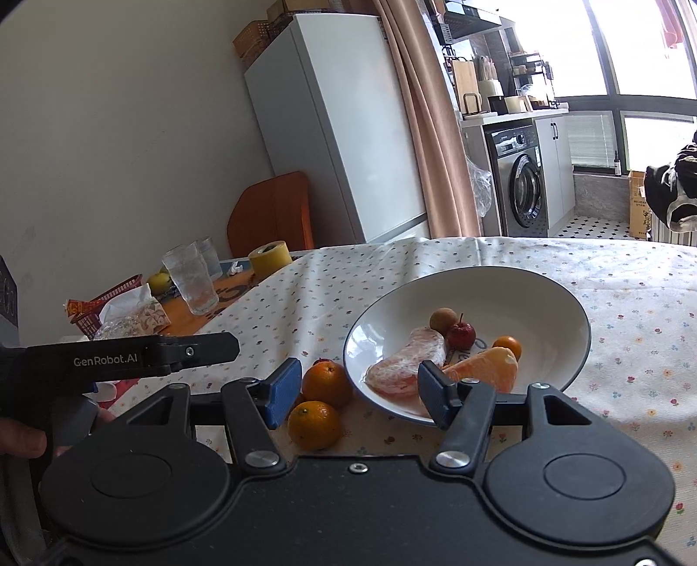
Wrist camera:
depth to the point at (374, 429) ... 22.9 cm.
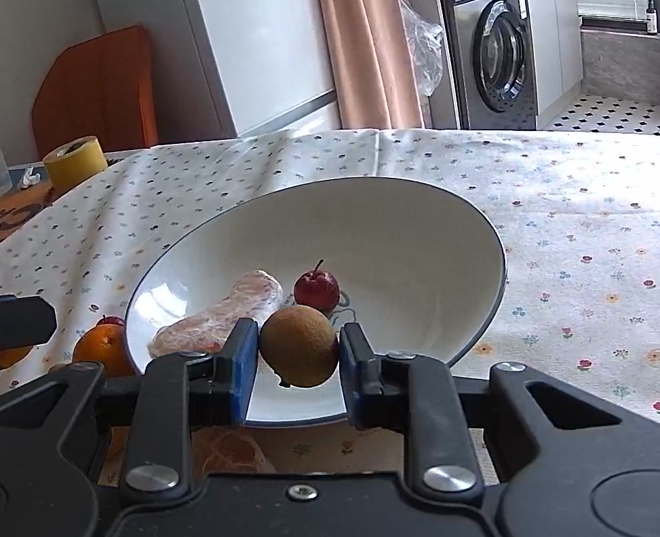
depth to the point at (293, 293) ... 30.6 cm.
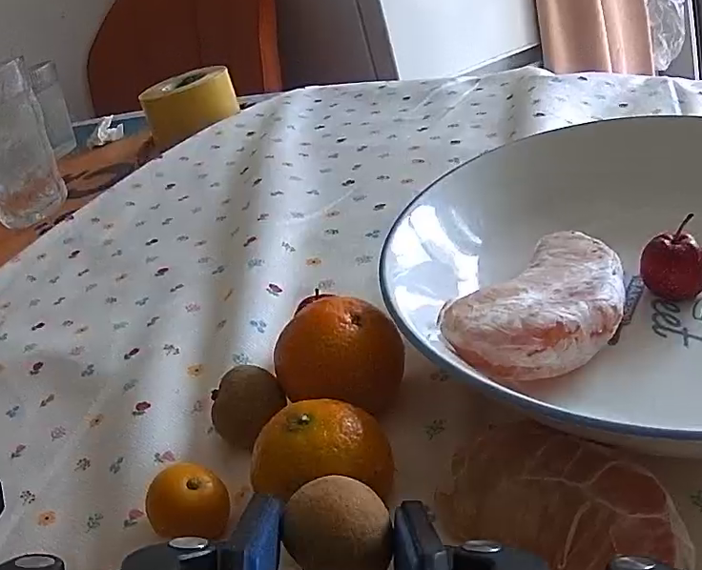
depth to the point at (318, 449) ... 18.5 cm.
